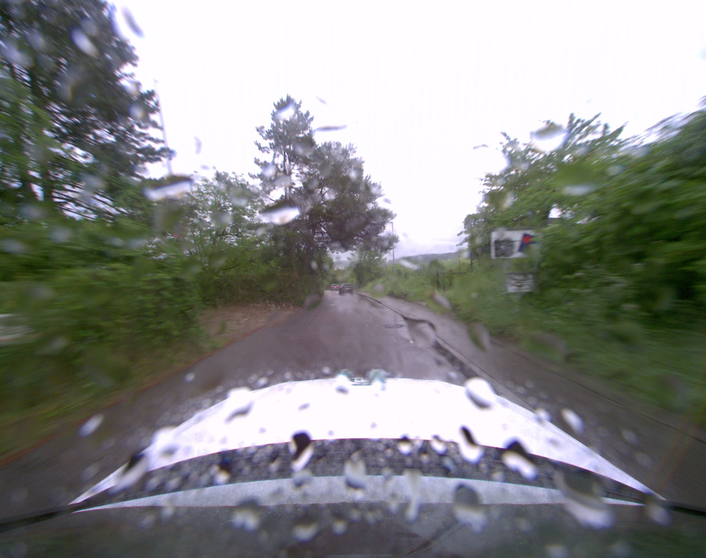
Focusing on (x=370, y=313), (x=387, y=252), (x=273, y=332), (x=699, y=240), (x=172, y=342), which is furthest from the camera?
(x=387, y=252)

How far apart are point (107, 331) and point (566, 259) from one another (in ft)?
27.4

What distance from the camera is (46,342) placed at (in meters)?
3.21

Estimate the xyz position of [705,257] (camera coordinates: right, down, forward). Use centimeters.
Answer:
(398, -23, 303)

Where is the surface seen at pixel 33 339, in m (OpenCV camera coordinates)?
(-3.87, 0.73, 3.15)

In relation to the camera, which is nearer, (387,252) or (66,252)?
(66,252)

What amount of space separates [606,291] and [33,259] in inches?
386

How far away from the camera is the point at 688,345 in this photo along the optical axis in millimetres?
3017

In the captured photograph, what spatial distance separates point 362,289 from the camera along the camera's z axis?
4049 centimetres

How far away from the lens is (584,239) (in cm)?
521

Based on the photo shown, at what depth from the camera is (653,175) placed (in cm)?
450

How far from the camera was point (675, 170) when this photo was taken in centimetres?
411

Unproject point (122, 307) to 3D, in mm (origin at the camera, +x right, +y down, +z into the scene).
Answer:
(-3578, 447, 4017)

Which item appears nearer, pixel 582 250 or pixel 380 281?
pixel 582 250

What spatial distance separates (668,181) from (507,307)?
11.2 feet

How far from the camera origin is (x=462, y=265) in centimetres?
1750

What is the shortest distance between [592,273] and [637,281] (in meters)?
0.62

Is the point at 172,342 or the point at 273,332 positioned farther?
the point at 273,332

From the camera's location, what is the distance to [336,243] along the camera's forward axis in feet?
55.4

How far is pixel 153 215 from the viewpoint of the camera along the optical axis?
423 inches

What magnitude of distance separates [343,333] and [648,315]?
6.01 meters

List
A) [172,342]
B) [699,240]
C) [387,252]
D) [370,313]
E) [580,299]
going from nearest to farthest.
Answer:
1. [699,240]
2. [580,299]
3. [172,342]
4. [370,313]
5. [387,252]

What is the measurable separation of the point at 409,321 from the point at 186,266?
675 cm
